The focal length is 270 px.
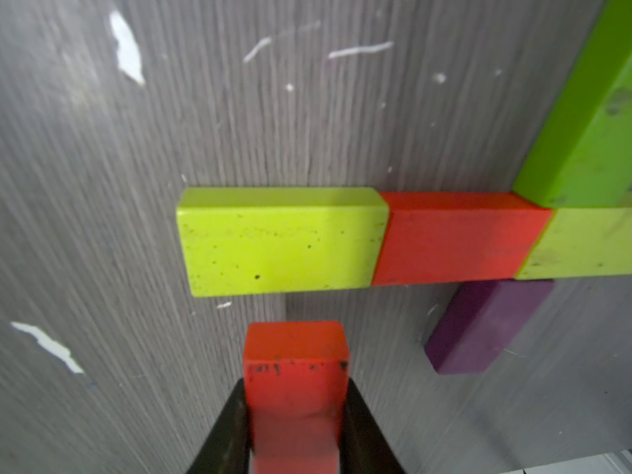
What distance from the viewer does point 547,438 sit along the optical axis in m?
0.243

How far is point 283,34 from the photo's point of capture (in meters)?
0.063

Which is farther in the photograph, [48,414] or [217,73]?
[48,414]

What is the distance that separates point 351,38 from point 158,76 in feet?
0.156

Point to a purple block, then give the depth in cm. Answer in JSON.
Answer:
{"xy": [486, 328], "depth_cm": 11.7}

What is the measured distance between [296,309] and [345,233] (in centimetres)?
4.6

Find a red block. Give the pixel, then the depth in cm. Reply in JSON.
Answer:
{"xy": [294, 356], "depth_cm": 6.8}

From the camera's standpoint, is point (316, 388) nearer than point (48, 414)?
Yes

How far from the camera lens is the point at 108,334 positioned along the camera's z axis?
9.9 centimetres

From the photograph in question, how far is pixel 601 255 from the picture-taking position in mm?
101

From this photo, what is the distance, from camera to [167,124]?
6.7 cm

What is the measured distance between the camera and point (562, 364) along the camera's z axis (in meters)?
0.174

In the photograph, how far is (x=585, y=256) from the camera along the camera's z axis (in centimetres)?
10.0

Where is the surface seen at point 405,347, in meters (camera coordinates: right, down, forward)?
(0.045, 0.052, 0.137)

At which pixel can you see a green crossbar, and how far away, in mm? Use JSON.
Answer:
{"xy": [606, 118], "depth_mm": 75}

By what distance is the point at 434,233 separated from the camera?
0.276ft

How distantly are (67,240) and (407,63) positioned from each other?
0.361 feet

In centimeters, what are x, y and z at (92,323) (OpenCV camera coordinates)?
(-8.5, 3.0, 9.5)

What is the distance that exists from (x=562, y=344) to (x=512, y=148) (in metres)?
0.136

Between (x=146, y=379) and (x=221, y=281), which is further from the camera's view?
(x=146, y=379)
